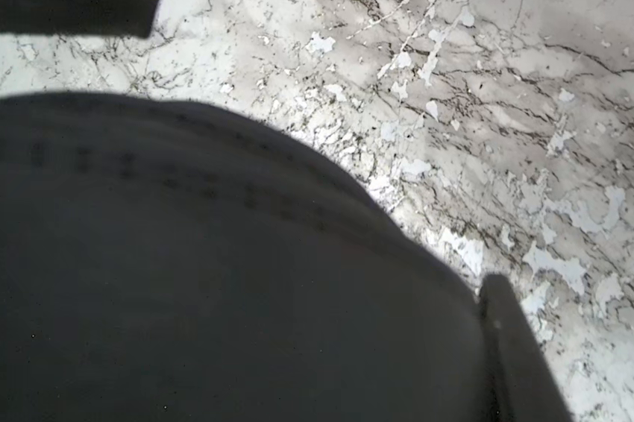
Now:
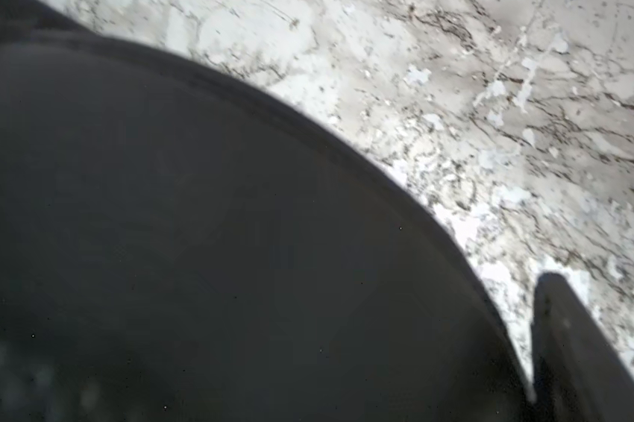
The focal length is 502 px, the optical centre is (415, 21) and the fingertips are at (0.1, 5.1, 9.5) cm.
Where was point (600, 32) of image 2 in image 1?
[506, 7]
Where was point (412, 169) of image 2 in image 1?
[311, 141]
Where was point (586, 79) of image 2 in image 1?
[490, 53]
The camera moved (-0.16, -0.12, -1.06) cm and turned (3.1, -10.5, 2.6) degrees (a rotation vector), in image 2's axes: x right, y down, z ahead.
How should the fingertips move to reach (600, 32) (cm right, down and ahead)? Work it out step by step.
Match in image 1: (506, 7)
Lens distortion: small
Corrected for the turn = (506, 7) rotated by (-3.1, 10.5, -2.6) degrees = (605, 28)
Disparity in x = 605 - 600 = 5 px, too small to triangulate
Estimated depth ≈ 26.1 cm
Right of the camera = (x - centre x) × depth / focal length = (600 - 415) × 26.1 / 502 = 9.6 cm
Down from the camera = (y - centre y) × depth / focal length = (32 - 21) × 26.1 / 502 = 0.6 cm
From the fingertips = (right, down, depth) - fingertips = (9.6, 0.6, 26.1) - (0.1, 5.1, 9.5) = (9.5, -4.5, 16.6) cm
Between the fingers? no
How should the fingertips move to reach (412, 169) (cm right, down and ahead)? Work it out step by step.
Match in image 1: (311, 141)
Lens distortion: small
Corrected for the turn = (311, 141) rotated by (-3.1, 10.5, -2.6) degrees = (410, 170)
Disparity in x = 410 - 412 = -2 px, too small to triangulate
Estimated depth ≈ 27.3 cm
Right of the camera ≈ -0.2 cm
Down from the camera ≈ 7.5 cm
From the fingertips = (right, down, depth) - fingertips = (-0.2, 7.5, 27.3) - (0.1, 5.1, 9.5) = (-0.3, 2.4, 17.8) cm
Between the fingers? no
